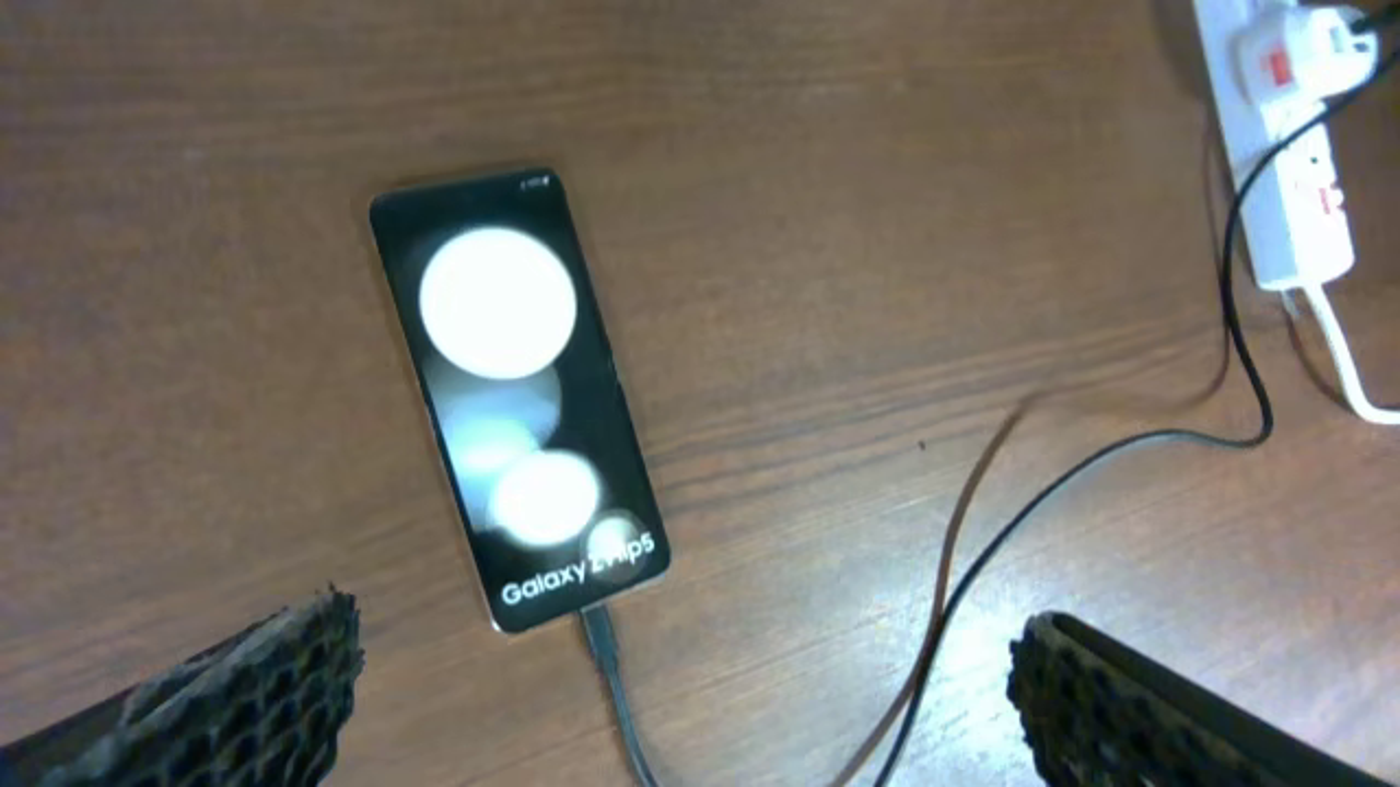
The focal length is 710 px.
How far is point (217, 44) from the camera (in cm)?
24.4
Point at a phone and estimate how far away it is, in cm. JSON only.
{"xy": [473, 237], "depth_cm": 26.3}
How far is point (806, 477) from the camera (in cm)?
31.2
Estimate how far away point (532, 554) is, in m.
0.262
